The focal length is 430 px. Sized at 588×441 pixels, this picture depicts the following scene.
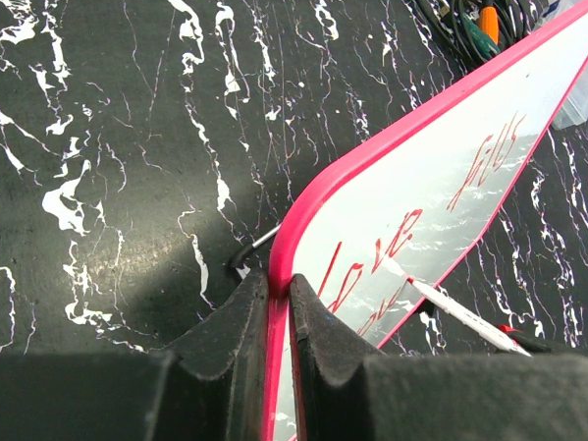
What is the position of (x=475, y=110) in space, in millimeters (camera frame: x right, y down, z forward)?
(81, -49, 192)

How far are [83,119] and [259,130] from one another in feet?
0.50

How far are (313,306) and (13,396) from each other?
0.266 ft

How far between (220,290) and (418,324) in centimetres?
22.4

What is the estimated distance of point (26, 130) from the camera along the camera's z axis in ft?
0.99

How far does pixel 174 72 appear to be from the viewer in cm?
37.3

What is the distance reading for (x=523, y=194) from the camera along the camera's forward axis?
1.977 feet

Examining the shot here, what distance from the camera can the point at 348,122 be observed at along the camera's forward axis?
1.524ft

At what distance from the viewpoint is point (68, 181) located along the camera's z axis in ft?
1.01

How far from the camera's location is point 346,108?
0.47 m

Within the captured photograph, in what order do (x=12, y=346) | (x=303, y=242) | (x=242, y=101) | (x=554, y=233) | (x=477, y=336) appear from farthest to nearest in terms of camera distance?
(x=554, y=233) → (x=477, y=336) → (x=242, y=101) → (x=12, y=346) → (x=303, y=242)

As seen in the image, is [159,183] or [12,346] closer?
[12,346]

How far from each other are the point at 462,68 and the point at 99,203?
1.686 feet

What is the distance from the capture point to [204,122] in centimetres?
37.7

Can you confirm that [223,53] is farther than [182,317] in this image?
Yes

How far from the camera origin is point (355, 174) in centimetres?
13.3

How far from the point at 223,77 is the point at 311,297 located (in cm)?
33.0

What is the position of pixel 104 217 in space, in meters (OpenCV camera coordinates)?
(-0.143, -0.002, 0.316)

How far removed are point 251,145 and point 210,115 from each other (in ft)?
0.15

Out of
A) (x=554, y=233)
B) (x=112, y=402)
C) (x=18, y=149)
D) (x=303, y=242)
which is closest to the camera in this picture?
(x=112, y=402)

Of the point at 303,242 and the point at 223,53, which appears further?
the point at 223,53

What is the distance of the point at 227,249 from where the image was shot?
1.184 ft

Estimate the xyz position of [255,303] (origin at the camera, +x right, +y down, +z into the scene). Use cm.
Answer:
(-1.0, 2.1, 10.8)
